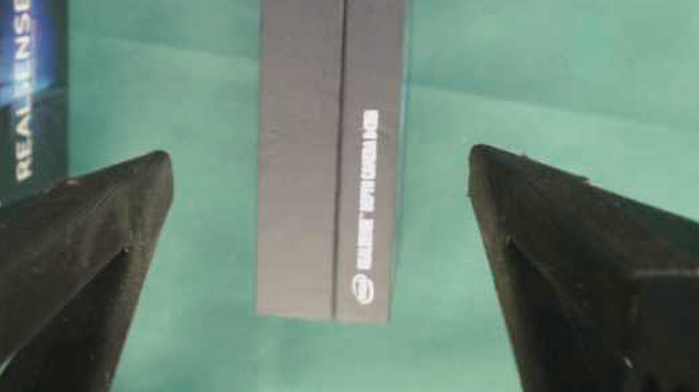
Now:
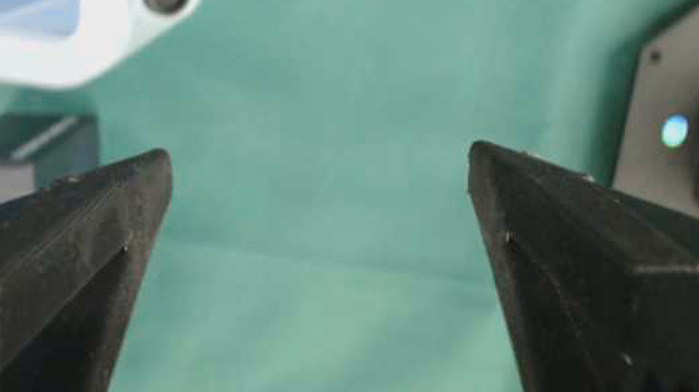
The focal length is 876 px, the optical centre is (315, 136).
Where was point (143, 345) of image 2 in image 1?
[445, 224]
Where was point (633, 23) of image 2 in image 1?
out of view
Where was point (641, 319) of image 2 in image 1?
on the gripper
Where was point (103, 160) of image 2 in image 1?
out of view
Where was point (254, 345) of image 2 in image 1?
hidden
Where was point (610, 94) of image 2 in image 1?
out of view
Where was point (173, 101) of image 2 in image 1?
out of view
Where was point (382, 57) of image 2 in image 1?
out of view
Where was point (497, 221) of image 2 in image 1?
on the gripper
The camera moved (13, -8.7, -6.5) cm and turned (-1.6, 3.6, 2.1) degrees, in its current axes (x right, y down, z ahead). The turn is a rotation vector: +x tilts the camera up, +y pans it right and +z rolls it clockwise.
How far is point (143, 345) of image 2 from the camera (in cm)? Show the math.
Same point in image 1: (445, 224)
Lens distortion: small
With the camera's turn undone = (445, 224) rotated by (1.6, -3.6, -2.1) degrees = (392, 195)
Parallax in x = 392 - 143 = 249 px
Pixels from centre = 392 - 315 = 77 px
Depth = (focal length * move right - pixels from centre * move ahead) / parallax = (876 * 13 - 77 * (-6.5)) / 249 = (11388 - (-500.5)) / 249 = 11888.5 / 249 = 47.7 cm
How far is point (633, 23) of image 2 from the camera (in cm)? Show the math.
Same point in image 1: out of view, so can't triangulate
Estimated depth: about 42.3 cm
